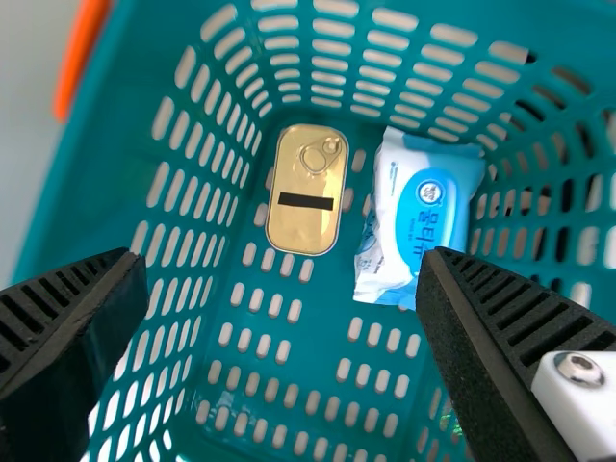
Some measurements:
For the log: distance between the basket near <97, 164> and the gold tin near <306, 189>? [centimetres] A rough figure will do. Digits only.
=> 17
What's the distance to the gold tin near <306, 189> from the camera position? [centimetres] A rough figure will do. Digits only.
=> 29
Which is farther away in this picture, the packet near <419, 217> or the basket near <97, 164>?
=> packet
What's the depth of pixel <190, 447> in this frame? [centimetres] A rough figure will do. Digits only.
=> 33
